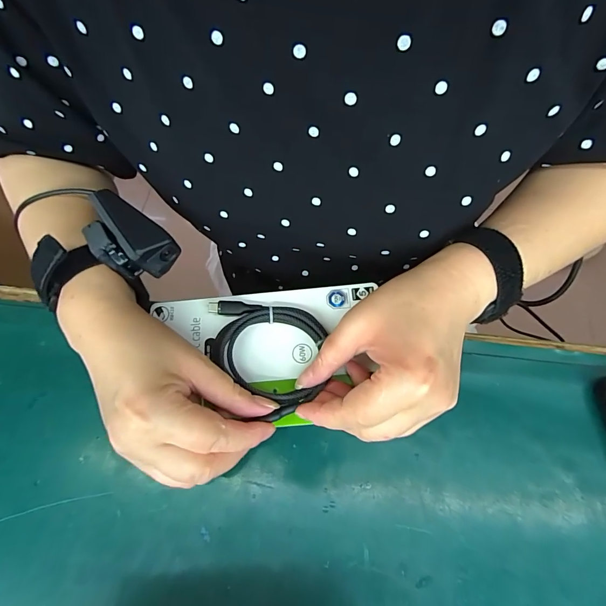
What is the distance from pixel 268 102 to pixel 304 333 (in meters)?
0.15

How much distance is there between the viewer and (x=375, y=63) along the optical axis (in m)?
0.16

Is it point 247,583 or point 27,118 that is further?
point 27,118

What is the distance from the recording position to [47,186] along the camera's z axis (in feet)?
0.90

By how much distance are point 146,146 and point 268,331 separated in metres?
0.15

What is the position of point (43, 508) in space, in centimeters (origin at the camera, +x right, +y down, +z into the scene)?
(-17.1, 13.6, 23.4)

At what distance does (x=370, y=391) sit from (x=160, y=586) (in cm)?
17.4

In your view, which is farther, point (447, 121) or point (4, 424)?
point (4, 424)

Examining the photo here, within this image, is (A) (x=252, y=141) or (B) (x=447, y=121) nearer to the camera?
(B) (x=447, y=121)

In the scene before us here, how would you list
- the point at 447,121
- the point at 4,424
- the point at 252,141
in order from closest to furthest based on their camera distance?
the point at 447,121, the point at 252,141, the point at 4,424

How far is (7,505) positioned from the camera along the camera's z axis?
236mm

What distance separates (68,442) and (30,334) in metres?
0.10

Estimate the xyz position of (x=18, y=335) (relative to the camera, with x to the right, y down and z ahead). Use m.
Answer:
(-0.226, 0.026, 0.281)

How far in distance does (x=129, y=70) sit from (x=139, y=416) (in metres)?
0.19

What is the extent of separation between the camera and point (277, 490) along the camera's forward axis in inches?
9.08

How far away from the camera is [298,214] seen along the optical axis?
231 millimetres

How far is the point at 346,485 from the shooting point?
22.9cm

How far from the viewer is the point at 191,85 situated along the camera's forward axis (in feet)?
0.62

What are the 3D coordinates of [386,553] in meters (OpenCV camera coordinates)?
(0.050, 0.151, 0.213)

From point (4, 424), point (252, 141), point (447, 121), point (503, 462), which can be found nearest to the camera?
point (447, 121)

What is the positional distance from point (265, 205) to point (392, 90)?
10.0 cm

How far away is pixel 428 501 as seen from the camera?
223mm

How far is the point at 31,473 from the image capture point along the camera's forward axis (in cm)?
24.3
